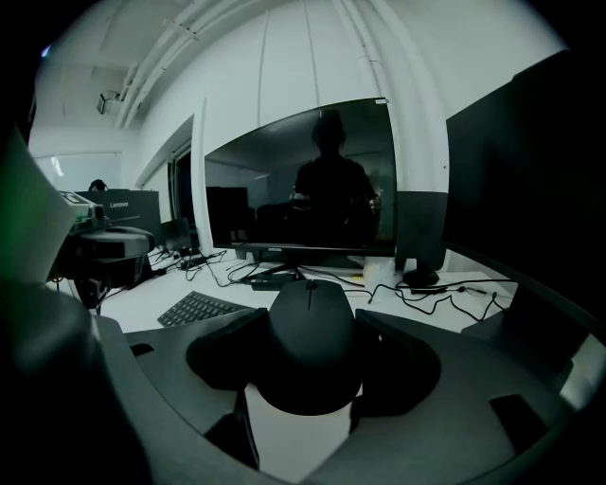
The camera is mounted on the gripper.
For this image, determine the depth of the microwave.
no microwave in this image
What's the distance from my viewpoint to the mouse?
0.064 m
